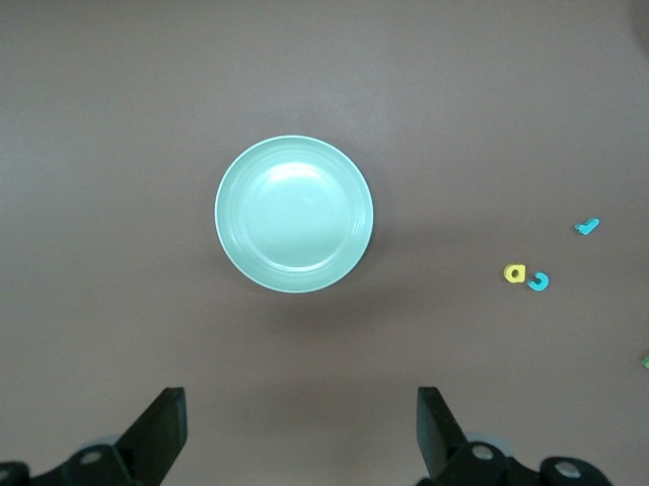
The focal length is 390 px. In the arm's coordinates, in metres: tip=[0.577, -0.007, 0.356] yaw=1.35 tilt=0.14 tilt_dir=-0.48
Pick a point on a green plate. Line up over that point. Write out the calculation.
Green plate: at (295, 213)
Where the gripper would land: (329, 234)
Offset right in the picture ≈ -0.044 m
Offset up in the picture ≈ 0.027 m
Picture right, in the arm's axes = (cos(yaw), sin(yaw)) = (cos(1.35), sin(1.35)) = (0.219, 0.976)
Picture up, in the arm's axes = (-sin(yaw), cos(yaw)) = (-0.976, 0.219)
Move = offset right × picture right + offset up × picture up = -0.044 × (0.219, 0.976) + 0.027 × (-0.976, 0.219) = (-0.036, -0.037) m
Target = tip + move = (0.577, -0.007) + (-0.036, -0.037) = (0.541, -0.044) m
Distance to move = √((-0.036)² + (-0.037)²) = 0.052 m
Lined up before the move (within 0.02 m)? 0.052 ≥ 0.02, so no
